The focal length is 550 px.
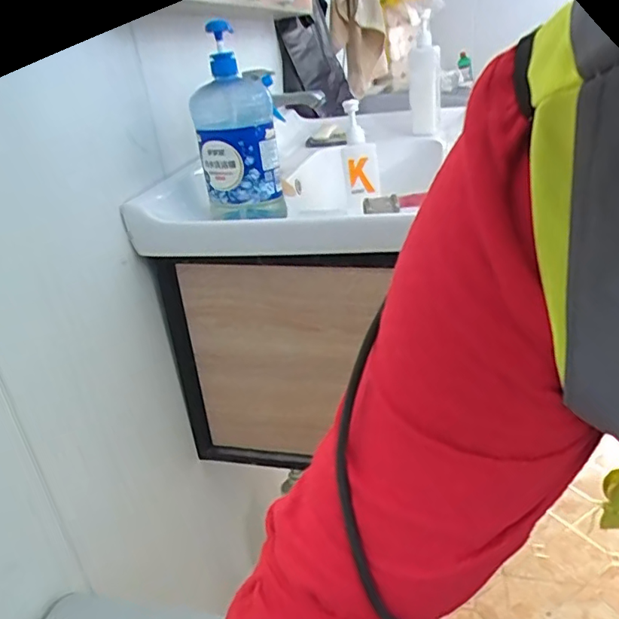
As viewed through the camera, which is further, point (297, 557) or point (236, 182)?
point (236, 182)

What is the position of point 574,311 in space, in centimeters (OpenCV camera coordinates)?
(8.4, 0.1, 17.4)

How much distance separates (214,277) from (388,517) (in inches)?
23.66

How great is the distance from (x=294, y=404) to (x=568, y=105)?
29.62 inches

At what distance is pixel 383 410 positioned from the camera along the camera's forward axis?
0.770 feet

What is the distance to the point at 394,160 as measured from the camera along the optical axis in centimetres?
122.6

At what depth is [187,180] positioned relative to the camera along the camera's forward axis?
919 millimetres

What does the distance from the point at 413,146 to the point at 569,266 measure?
1.15 meters

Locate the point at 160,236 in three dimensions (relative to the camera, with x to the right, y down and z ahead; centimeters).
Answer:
(-19.2, -9.5, 70.5)

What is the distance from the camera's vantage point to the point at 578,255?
168 mm

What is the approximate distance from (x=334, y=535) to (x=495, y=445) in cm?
9.0

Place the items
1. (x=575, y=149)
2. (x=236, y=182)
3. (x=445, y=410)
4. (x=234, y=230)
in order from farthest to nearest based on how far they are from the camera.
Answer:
(x=236, y=182)
(x=234, y=230)
(x=445, y=410)
(x=575, y=149)

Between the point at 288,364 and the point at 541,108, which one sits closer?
the point at 541,108

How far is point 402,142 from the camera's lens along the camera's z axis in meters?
1.26

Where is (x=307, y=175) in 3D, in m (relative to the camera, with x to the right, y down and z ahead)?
(-0.004, -0.296, 1.212)

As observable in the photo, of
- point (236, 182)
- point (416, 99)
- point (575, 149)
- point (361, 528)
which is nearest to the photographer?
point (575, 149)

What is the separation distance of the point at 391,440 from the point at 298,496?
83mm

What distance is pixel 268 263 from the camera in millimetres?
749

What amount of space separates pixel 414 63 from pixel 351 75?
0.58 metres

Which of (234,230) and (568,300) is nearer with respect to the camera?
(568,300)

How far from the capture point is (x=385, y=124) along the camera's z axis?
1.44 m

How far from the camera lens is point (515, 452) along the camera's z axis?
0.709 feet

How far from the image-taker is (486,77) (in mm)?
206
